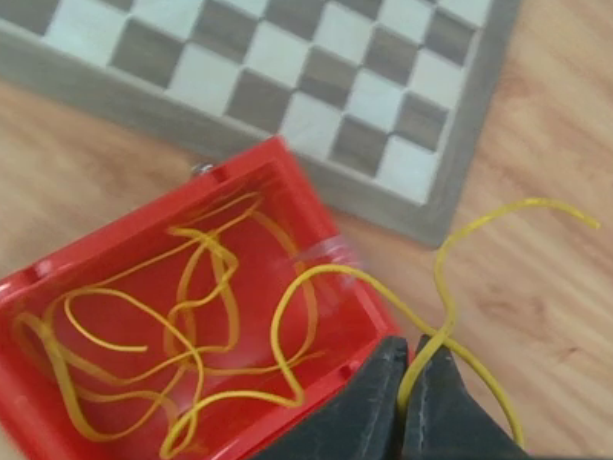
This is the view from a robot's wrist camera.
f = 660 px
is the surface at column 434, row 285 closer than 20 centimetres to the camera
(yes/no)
No

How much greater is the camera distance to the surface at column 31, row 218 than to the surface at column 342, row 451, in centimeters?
About 29.5 centimetres

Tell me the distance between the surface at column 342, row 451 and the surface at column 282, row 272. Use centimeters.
About 31.5 centimetres

